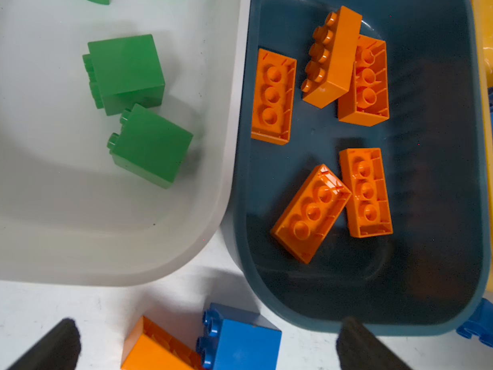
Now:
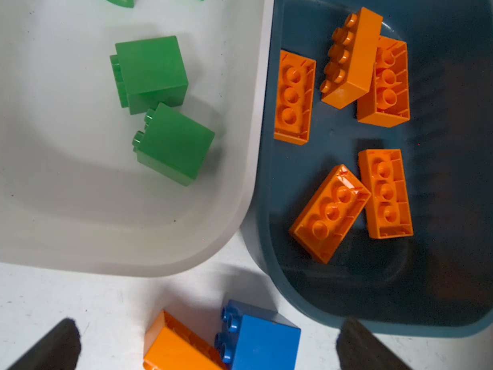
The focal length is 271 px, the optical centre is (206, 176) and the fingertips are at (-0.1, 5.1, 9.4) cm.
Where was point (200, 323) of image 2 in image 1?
[181, 328]
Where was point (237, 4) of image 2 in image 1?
[216, 2]
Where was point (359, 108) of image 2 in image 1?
[340, 108]
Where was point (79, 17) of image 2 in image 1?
[52, 14]
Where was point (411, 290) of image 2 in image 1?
[391, 288]
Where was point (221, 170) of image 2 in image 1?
[201, 172]
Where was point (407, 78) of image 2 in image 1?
[386, 77]
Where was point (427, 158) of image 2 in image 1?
[407, 156]
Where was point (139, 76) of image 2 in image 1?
[114, 76]
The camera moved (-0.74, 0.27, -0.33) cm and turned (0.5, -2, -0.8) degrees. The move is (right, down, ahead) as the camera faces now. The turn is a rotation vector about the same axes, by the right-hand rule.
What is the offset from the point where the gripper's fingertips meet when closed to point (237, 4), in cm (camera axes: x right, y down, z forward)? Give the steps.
Match in image 1: (216, 2)
Lens distortion: small
Corrected for the turn = (216, 2) rotated by (-0.5, 2, 0.8) degrees = (228, 5)
Shift in x = 228 − 237 = -9 px, too small to triangulate
Depth ≈ 20.9 cm
Right of the camera ≈ 2.3 cm
Down from the camera ≈ -12.4 cm
From the fingertips = (right, down, depth) − fingertips = (2.3, -12.4, 20.9) − (-0.1, 5.1, 9.4) = (2.4, -17.5, 11.5) cm
Would closing now pinch that exact spot? no
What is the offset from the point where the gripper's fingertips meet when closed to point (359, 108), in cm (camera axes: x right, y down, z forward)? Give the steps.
Match in image 1: (340, 108)
Lens distortion: small
Corrected for the turn = (340, 108) rotated by (-0.5, 2, 0.8) degrees = (353, 111)
Shift in x = 353 − 359 = -6 px, too small to triangulate
Depth ≈ 22.1 cm
Right of the camera ≈ 12.5 cm
Down from the camera ≈ -5.1 cm
From the fingertips = (right, down, depth) − fingertips = (12.5, -5.1, 22.1) − (-0.1, 5.1, 9.4) = (12.6, -10.2, 12.7) cm
Would closing now pinch that exact spot? no
